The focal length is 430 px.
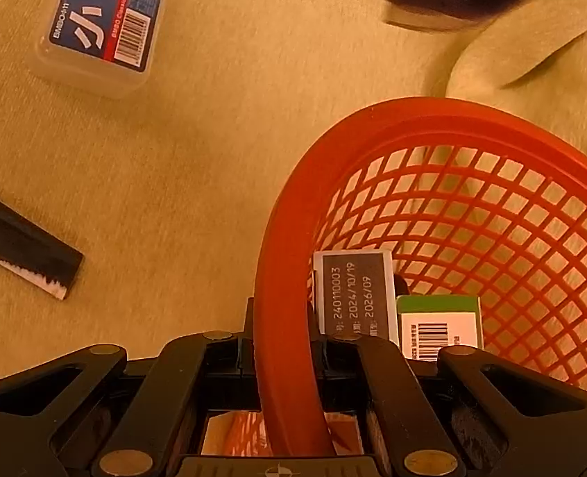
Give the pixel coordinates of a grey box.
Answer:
(354,294)

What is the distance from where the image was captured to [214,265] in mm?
213

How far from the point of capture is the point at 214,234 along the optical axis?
213 millimetres

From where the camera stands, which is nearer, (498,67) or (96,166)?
(96,166)

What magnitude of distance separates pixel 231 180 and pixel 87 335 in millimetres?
104

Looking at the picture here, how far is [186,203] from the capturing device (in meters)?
0.204

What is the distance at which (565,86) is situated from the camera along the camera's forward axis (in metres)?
0.308

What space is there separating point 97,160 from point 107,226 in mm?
30

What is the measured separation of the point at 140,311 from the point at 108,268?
24mm

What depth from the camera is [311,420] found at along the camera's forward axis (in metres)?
0.090

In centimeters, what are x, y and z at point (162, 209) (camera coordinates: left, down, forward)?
(6.1, -1.3, 19.6)

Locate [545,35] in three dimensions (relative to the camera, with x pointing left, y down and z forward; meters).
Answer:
(-0.222, -0.166, 0.305)

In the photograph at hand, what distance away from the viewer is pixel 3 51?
148 mm

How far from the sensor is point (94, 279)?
0.570 feet

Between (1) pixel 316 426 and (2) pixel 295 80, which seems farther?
(2) pixel 295 80

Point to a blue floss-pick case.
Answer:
(109, 4)

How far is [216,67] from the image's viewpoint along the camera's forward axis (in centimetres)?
21.8

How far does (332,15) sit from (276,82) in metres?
0.085

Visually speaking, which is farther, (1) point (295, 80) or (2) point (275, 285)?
(1) point (295, 80)
